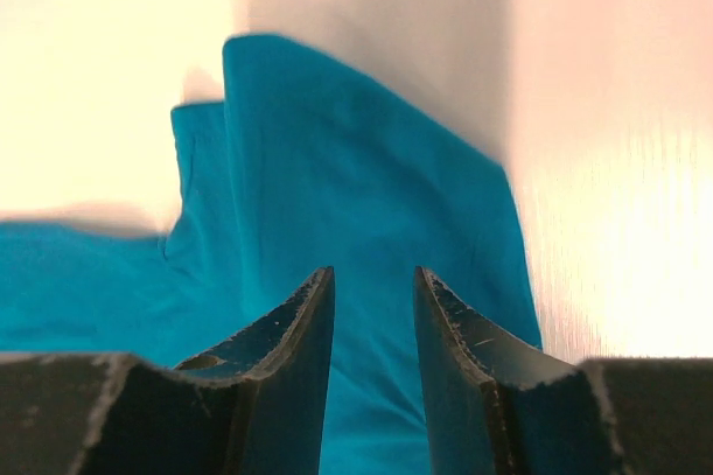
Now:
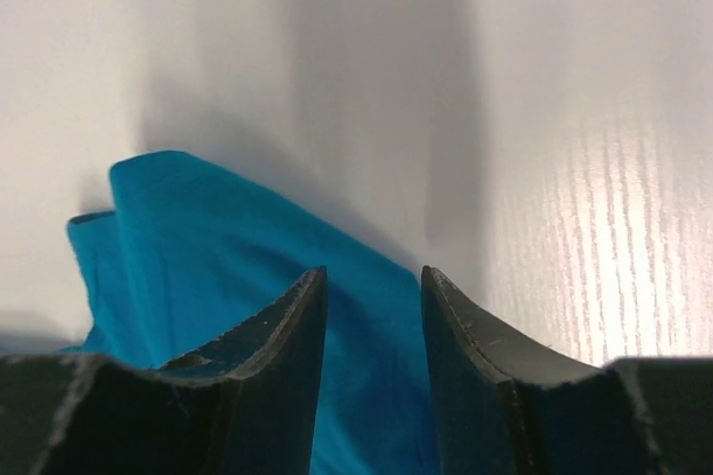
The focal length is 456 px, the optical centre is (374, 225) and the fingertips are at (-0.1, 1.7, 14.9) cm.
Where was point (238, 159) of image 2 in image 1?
[338, 47]
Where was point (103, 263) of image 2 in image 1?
[200, 150]
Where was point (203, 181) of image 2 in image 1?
[303, 66]
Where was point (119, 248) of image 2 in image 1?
[218, 130]
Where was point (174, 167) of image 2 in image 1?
[276, 51]
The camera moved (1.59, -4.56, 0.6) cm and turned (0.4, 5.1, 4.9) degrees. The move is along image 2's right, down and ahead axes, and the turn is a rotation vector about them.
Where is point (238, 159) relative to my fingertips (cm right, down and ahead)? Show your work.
Match in image 1: (338, 47)
Lens distortion: small
Corrected for the turn = (338, 47) rotated by (-0.4, -5.1, -4.9) degrees = (282, 54)
Shift in y = 54 - 159 = -105 px
Pixels from centre = 54 - 225 = -171 px
Depth = (focal length * move down - pixels from centre * move ahead) / shift = (456 * (-4.56) - (-171) * 0.6) / (-105) = (-2079.36 - (-102.6)) / (-105) = -1976.76 / (-105) = 18.8 cm
Right of the camera = (x - centre x) * depth / focal length = (238 - 374) * 18.8 / 456 = -5.6 cm
Down from the camera = (y - centre y) * depth / focal length = (159 - 225) * 18.8 / 456 = -2.7 cm
From the fingertips = (right, down, depth) - fingertips = (-5.6, -2.7, 18.8) - (-0.1, 1.7, 14.9) = (-5.5, -4.4, 3.9) cm
Between the fingers? no
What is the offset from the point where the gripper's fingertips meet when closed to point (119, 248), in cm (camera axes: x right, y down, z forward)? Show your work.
Match in image 1: (218, 130)
Lens distortion: small
Corrected for the turn = (218, 130) rotated by (-0.4, -5.1, -4.9) degrees = (164, 146)
Shift in y = 146 - 248 = -102 px
Pixels from centre = 146 - 225 = -79 px
Depth = (focal length * move down - pixels from centre * move ahead) / shift = (456 * (-4.56) - (-79) * 0.6) / (-102) = (-2079.36 - (-47.4)) / (-102) = -2031.96 / (-102) = 19.9 cm
Right of the camera = (x - centre x) * depth / focal length = (119 - 374) * 19.9 / 456 = -11.1 cm
Down from the camera = (y - centre y) * depth / focal length = (248 - 225) * 19.9 / 456 = 1.0 cm
From the fingertips = (right, down, depth) - fingertips = (-11.1, 1.0, 19.9) - (-0.1, 1.7, 14.9) = (-11.0, -0.7, 5.0) cm
Between the fingers? no
